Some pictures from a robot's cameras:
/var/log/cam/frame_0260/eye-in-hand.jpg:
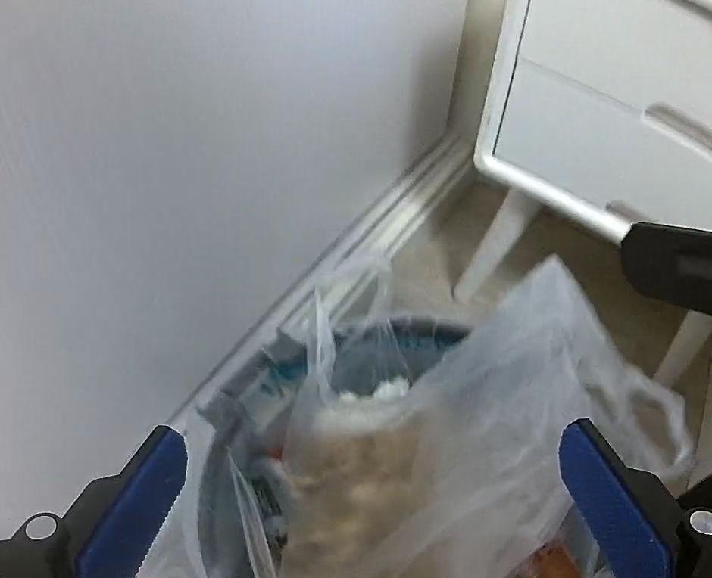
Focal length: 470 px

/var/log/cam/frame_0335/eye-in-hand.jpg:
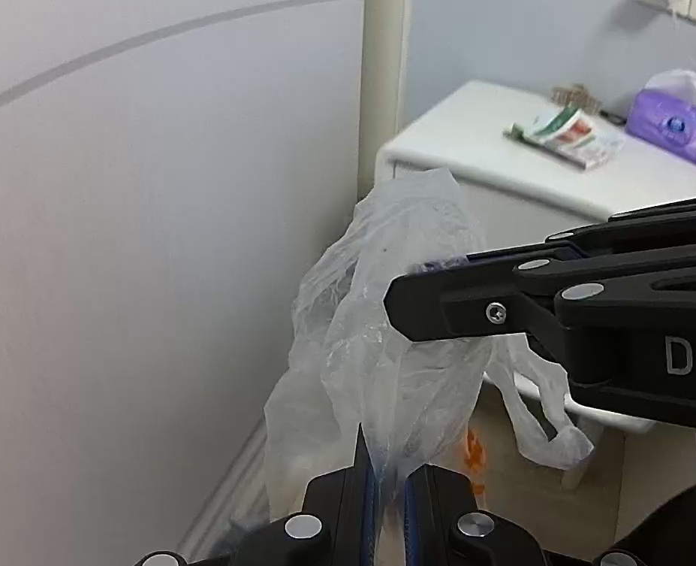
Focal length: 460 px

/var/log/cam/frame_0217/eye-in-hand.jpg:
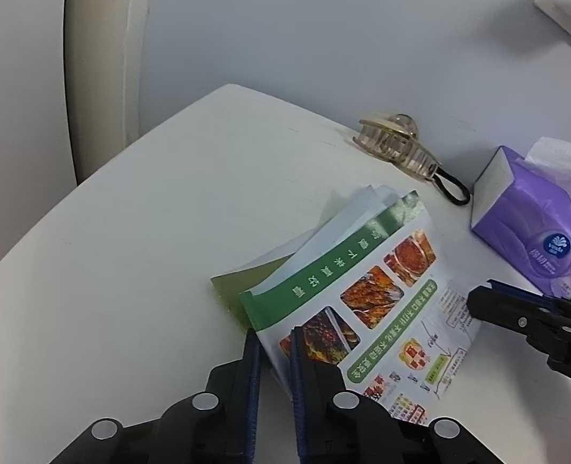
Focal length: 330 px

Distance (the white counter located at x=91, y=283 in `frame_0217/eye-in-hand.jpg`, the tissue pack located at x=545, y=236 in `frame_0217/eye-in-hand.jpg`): 29.6 centimeters
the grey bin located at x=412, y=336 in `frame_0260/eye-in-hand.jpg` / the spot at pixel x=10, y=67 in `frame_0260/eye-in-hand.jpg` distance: 29.6 centimeters
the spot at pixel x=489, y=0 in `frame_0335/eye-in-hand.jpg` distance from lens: 58.8 centimeters
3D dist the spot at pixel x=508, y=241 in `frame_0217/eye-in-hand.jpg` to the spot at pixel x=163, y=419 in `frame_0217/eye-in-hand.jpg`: 25.9 centimeters
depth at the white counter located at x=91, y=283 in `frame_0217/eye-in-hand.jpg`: 12.5 centimeters
